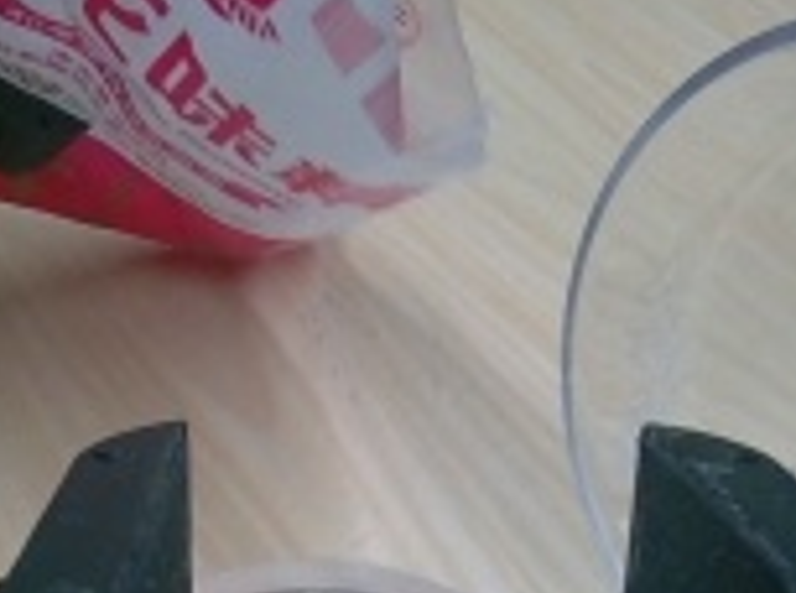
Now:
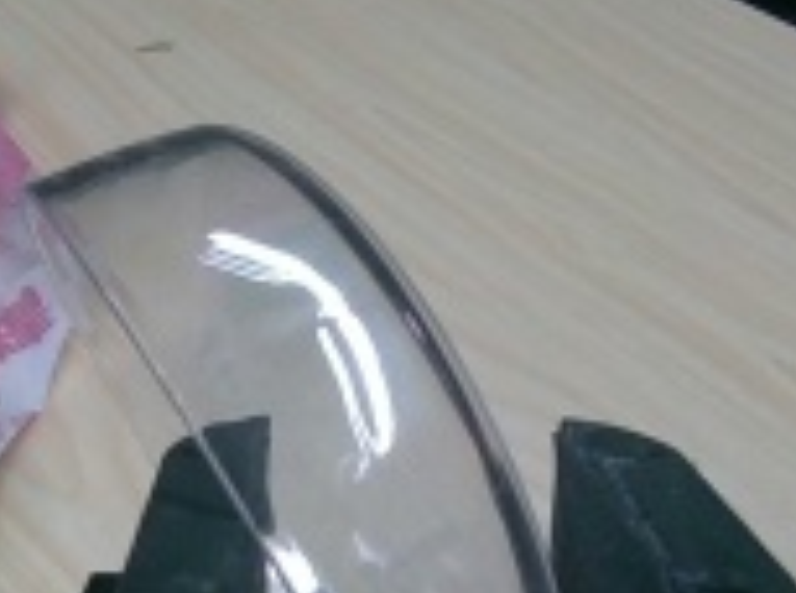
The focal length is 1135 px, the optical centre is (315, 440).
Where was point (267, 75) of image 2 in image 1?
[474, 12]
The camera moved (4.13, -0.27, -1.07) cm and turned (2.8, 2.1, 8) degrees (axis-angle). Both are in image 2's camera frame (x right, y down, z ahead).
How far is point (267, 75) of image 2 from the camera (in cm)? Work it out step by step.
In image 1: (474, 12)
Lens distortion: small
Corrected for the turn = (474, 12) rotated by (-2.8, -2.1, -8) degrees = (374, 61)
Disparity in x = 374 - 267 = 107 px
Pixels from centre = 374 - 315 = 59 px
Depth = (focal length · move right - pixels from centre · move ahead) / disparity = (1135 · 4.13 - 59 · (-1.07)) / 107 = (4687.55 - (-63.13)) / 107 = 4750.68 / 107 = 44.4 cm
